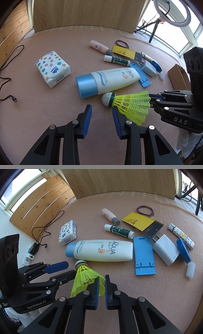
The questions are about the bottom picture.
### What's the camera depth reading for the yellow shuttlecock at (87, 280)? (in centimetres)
11.3

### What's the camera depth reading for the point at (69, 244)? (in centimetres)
17.0

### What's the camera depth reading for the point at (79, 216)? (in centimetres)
26.4

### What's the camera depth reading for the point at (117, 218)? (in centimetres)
18.9

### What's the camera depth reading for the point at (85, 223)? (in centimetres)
22.9

